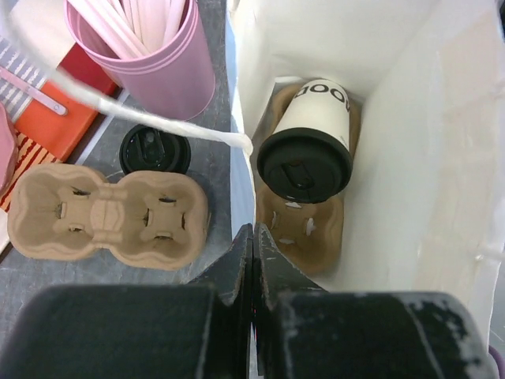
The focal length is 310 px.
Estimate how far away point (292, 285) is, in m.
0.078
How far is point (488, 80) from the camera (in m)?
0.163
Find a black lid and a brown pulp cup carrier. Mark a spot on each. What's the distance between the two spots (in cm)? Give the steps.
Black lid: pixel (304, 163), depth ≈ 26.1 cm
Brown pulp cup carrier: pixel (150, 217), depth ≈ 37.3 cm
Offset across the image ≈ 17.8 cm
Depth offset = 37.3 - 26.1 = 11.2 cm
Distance = √(offset across the image² + depth offset²) = √(17.8² + 11.2²) = 21.0 cm
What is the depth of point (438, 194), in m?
0.195
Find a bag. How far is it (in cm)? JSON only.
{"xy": [421, 61], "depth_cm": 22.4}
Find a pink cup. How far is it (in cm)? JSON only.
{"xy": [170, 80], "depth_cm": 29.8}
